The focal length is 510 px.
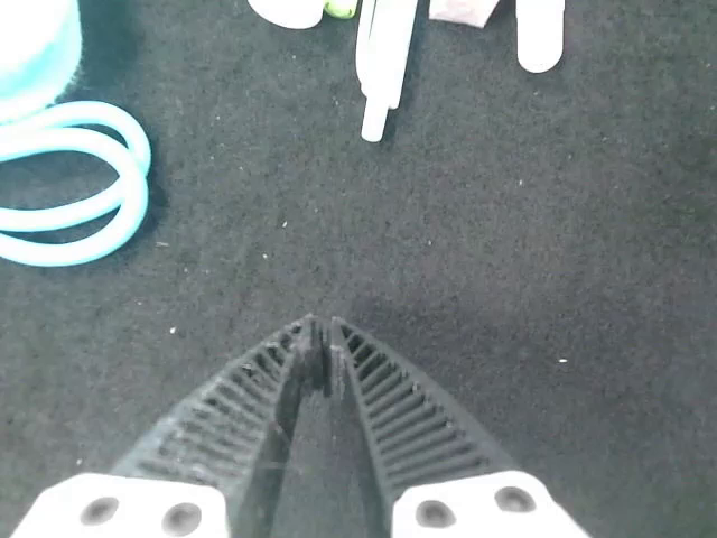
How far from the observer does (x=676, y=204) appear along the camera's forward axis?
0.474ft

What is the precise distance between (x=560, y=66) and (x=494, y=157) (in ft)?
0.11

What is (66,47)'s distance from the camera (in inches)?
5.69

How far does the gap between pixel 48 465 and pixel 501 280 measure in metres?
0.14

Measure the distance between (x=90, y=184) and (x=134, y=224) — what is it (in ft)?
0.06

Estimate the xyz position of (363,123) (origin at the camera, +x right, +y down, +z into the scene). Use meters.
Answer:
(0.003, -0.040, 0.146)

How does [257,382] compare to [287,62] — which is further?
[287,62]

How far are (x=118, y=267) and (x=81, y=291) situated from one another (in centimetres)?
1.3

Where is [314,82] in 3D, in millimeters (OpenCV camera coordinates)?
(-11, -53, 149)

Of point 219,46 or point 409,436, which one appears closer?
point 409,436

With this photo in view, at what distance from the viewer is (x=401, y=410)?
0.10m

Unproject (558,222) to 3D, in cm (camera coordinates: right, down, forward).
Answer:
(5.9, -1.2, 14.6)

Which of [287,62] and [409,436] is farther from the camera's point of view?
[287,62]

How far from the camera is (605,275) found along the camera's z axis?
0.14 metres

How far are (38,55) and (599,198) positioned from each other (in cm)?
16.3

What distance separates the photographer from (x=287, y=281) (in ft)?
0.48

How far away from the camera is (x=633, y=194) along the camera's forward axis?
0.14m

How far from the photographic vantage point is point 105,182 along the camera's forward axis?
145 mm

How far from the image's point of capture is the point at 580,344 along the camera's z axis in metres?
0.14

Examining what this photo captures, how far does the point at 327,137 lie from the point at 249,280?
4.8 cm

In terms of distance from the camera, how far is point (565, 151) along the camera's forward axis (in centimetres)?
14.6
